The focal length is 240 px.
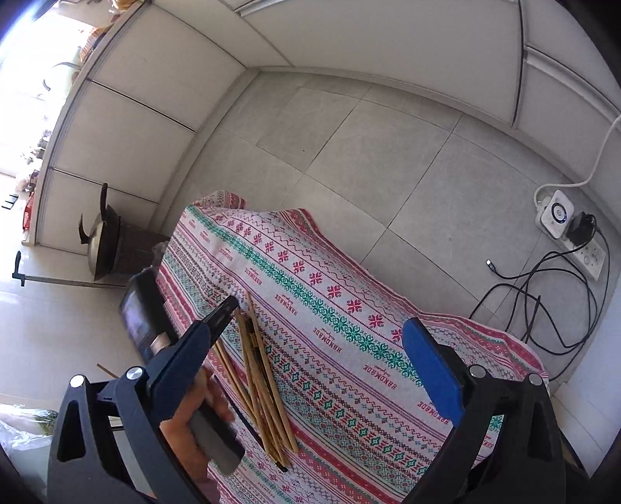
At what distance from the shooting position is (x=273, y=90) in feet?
2.728

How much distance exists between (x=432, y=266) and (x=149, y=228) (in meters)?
1.264

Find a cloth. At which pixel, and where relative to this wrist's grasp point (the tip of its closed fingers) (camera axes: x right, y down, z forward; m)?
[349, 349], offset (0.043, 0.059, 0.102)

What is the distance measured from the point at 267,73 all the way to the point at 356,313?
1175 millimetres

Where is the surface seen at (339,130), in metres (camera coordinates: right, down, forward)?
(0.092, -0.364, 0.615)

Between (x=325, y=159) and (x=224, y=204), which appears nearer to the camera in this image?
(x=224, y=204)

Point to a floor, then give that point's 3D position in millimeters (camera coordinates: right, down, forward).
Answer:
(388, 155), at (200, -247, 524)

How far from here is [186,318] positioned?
40.0 centimetres

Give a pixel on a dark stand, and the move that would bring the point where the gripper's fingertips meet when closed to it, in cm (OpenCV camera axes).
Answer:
(132,252), offset (-73.2, -5.4, 68.1)

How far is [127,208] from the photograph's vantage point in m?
0.908

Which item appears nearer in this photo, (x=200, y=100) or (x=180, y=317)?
(x=180, y=317)

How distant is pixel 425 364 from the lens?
0.084m

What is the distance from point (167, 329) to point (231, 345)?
0.541 feet

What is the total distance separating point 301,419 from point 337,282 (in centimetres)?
18.2

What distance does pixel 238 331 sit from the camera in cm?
33.1

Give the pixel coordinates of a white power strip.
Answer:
(591, 259)

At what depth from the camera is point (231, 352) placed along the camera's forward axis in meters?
0.331

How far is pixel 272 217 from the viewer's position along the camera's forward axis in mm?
362

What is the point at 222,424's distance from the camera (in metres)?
0.187

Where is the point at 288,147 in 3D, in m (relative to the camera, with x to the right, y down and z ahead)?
(-0.057, -0.350, 0.708)

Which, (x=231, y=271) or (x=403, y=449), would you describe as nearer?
(x=403, y=449)

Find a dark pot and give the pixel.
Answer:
(99,237)
